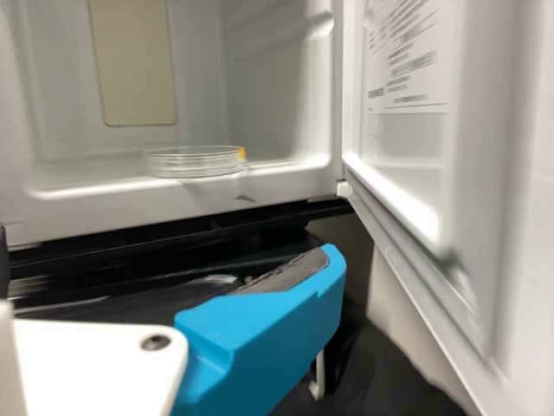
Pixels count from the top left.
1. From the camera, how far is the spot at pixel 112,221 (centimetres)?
It's roughly 31.1 cm from the lens.
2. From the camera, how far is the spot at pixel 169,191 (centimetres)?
It's roughly 32.6 cm from the lens.
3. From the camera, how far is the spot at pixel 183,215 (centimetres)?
It's roughly 33.4 cm from the lens.
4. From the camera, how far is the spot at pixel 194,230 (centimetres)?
It's roughly 34.6 cm from the lens.
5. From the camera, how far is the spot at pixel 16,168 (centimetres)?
It's roughly 27.9 cm from the lens.
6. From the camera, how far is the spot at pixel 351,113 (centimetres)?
It's roughly 37.9 cm from the lens.
